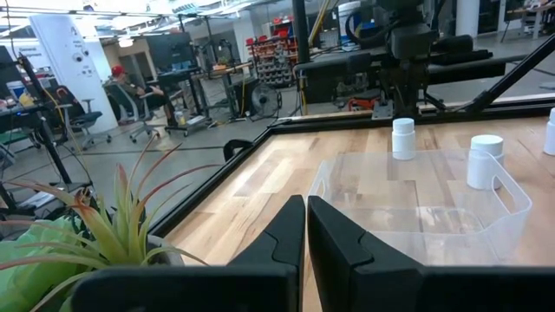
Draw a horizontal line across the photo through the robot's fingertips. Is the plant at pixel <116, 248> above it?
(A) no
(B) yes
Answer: A
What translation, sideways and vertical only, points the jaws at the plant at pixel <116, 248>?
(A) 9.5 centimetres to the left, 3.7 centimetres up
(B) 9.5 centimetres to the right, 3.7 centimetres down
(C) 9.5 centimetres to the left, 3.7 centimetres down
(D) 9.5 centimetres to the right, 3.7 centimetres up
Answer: C
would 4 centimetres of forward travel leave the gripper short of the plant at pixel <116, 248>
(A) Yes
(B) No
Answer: B
